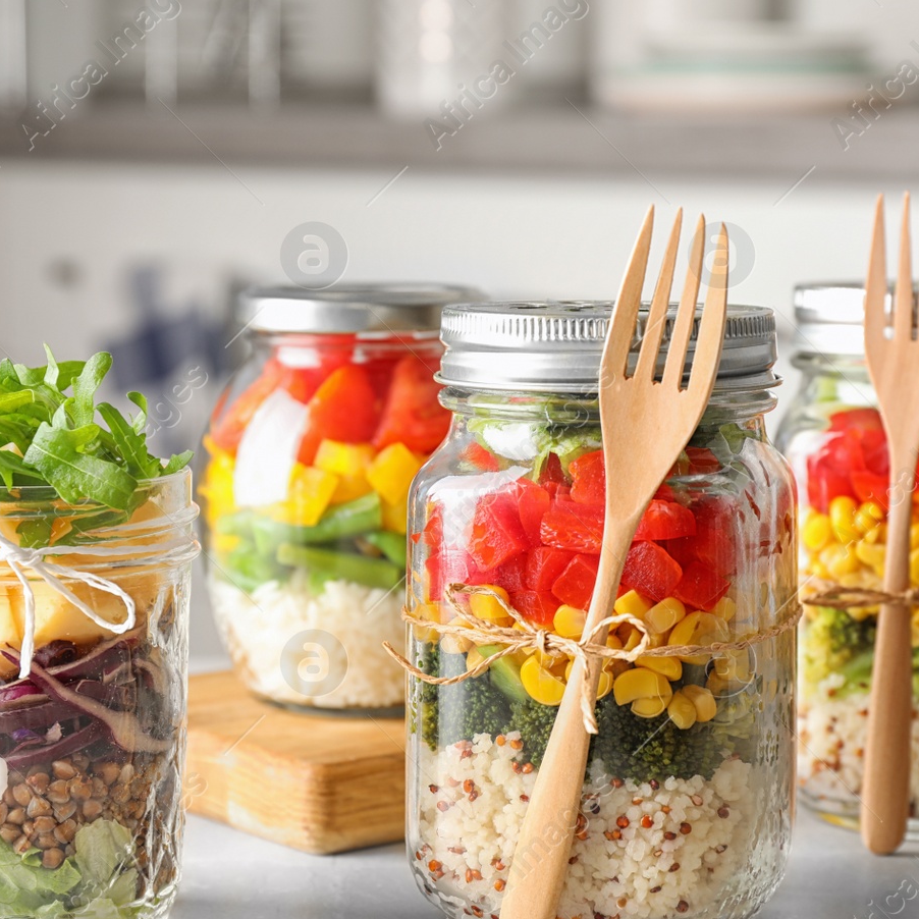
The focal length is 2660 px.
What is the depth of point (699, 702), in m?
0.57
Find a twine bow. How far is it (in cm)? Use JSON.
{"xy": [563, 645], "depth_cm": 56.2}
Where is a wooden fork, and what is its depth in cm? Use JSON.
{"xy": [629, 487], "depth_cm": 55.9}
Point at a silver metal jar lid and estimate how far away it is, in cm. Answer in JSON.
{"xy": [580, 347], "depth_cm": 56.5}
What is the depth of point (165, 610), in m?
0.59
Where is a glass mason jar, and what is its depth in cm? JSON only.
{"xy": [651, 712], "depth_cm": 56.7}
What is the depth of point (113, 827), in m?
0.58
